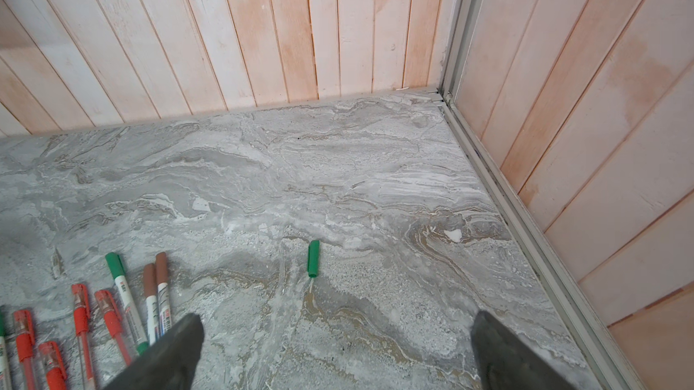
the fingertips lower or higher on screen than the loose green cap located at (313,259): lower
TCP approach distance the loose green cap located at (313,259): 19 centimeters
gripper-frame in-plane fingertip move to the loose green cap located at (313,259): left by 2 centimeters, then down by 15 centimeters
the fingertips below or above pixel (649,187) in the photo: below
